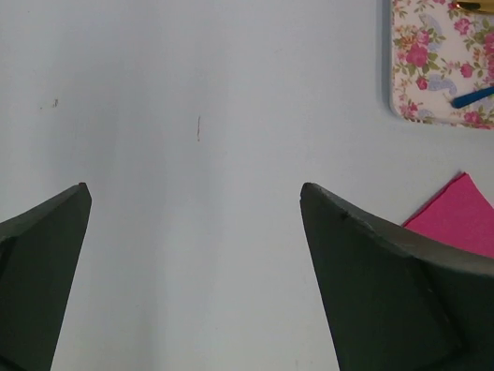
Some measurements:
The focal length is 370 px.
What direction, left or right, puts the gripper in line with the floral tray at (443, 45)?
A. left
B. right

B

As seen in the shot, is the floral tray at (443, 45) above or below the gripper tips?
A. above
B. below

A

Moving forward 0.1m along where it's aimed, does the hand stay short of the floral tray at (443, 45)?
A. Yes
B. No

A

